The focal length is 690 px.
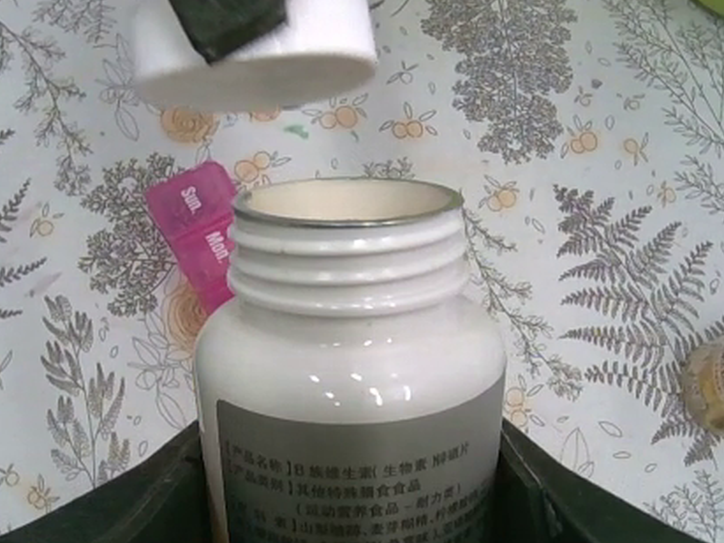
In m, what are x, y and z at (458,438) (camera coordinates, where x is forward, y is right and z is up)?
(0.096, 0.014, -0.023)

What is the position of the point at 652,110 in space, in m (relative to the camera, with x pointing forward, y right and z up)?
(0.394, 0.162, 0.089)

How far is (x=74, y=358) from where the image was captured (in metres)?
0.318

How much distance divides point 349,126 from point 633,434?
0.696 ft

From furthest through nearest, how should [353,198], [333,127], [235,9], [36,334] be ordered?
[333,127], [36,334], [353,198], [235,9]

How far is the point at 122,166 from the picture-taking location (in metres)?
0.353

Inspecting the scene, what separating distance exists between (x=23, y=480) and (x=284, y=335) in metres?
0.261

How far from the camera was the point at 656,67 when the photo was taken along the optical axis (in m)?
0.404

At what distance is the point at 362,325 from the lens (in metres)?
0.092

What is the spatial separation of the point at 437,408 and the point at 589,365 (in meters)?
0.270

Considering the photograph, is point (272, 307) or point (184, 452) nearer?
point (272, 307)

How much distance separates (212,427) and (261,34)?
55mm

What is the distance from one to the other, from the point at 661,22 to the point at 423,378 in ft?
1.299

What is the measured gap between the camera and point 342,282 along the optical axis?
0.089m

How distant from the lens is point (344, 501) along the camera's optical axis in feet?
0.305

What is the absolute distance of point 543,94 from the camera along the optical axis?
391mm

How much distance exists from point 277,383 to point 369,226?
0.95 inches

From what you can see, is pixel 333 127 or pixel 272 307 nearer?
pixel 272 307

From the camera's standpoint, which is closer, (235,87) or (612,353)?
(235,87)

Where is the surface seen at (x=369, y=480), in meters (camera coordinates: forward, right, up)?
(0.092, 0.001, -0.028)

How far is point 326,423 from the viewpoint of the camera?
0.295ft

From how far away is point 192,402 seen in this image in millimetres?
316

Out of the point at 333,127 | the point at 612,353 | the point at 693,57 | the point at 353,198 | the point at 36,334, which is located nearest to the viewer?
the point at 353,198
